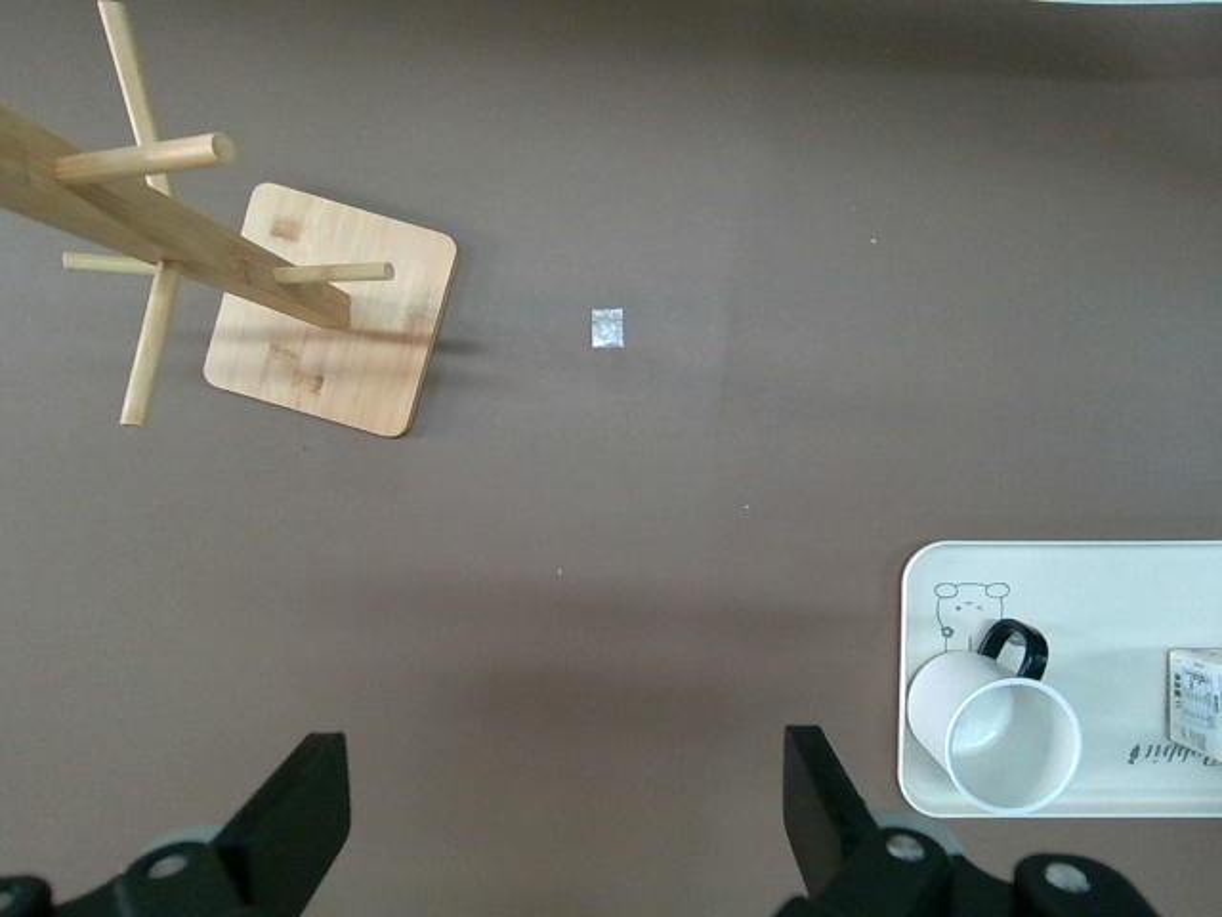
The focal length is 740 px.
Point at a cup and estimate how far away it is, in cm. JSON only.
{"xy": [999, 730], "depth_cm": 58.2}
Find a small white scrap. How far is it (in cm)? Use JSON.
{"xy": [604, 319], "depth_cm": 57.0}
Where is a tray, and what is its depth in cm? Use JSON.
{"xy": [1114, 602], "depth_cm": 57.9}
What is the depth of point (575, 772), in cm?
58.2
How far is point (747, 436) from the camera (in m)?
0.574
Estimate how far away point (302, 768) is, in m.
0.132
